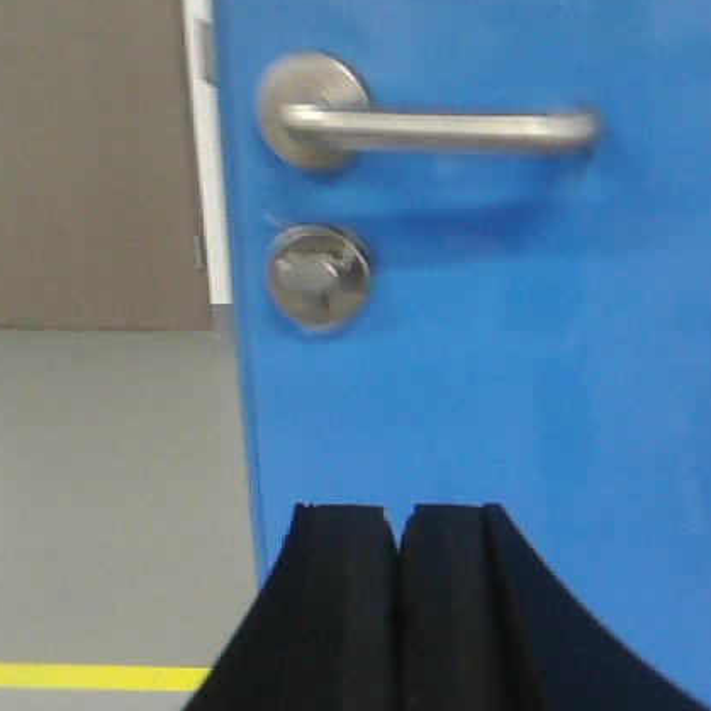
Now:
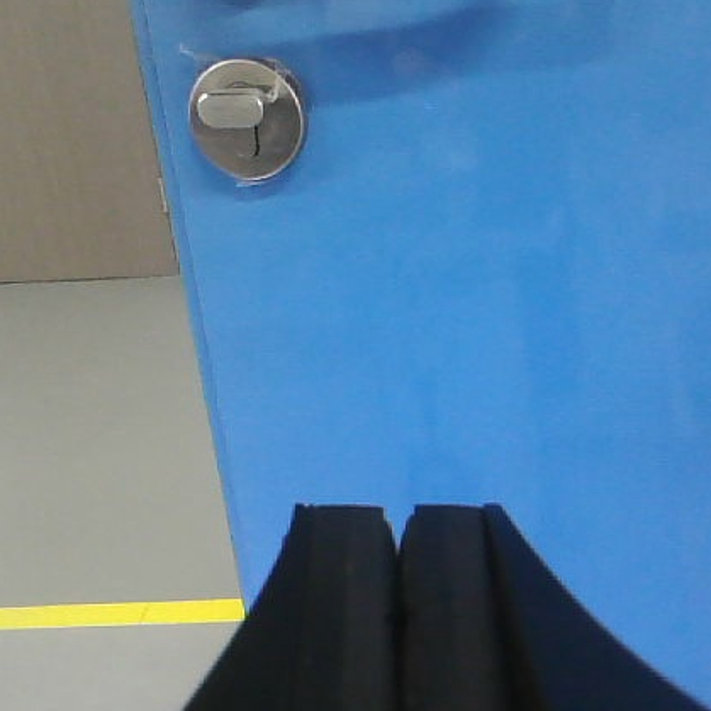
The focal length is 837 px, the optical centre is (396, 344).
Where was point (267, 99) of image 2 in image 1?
[338, 264]
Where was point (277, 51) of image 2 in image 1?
[349, 221]
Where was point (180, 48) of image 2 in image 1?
[263, 213]
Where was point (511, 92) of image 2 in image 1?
[557, 270]
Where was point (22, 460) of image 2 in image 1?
[43, 510]
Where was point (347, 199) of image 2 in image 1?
[402, 350]
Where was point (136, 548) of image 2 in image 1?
[148, 609]
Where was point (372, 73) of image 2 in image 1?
[433, 246]
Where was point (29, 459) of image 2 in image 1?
[50, 508]
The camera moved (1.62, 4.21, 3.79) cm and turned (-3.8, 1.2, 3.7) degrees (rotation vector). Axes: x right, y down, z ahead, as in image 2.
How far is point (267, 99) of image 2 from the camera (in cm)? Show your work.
Same point in image 1: (338, 264)
Lens distortion: small
Corrected for the turn = (338, 264) rotated by (3.8, -1.2, -3.7) degrees = (313, 212)
Parallax in y = 212 − 99 = 113 px
Pixels from centre = 212 − 344 = -132 px
Depth = (focal length × move down − pixels from centre × move ahead) ÷ parallax = (837 × 4.21 − (-132) × 3.79) ÷ 113 = (3523.77 − (-500.28)) ÷ 113 = 4024.05 ÷ 113 = 35.6 cm
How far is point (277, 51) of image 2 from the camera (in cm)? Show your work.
Same point in image 1: (349, 221)
Lens distortion: small
Corrected for the turn = (349, 221) rotated by (3.8, -1.2, -3.7) degrees = (321, 167)
Parallax in y = 167 − 51 = 116 px
Pixels from centre = 167 − 344 = -177 px
Depth = (focal length × move down − pixels from centre × move ahead) ÷ parallax = (837 × 4.21 − (-177) × 3.79) ÷ 116 = (3523.77 − (-670.83)) ÷ 116 = 4194.6 ÷ 116 = 36.2 cm
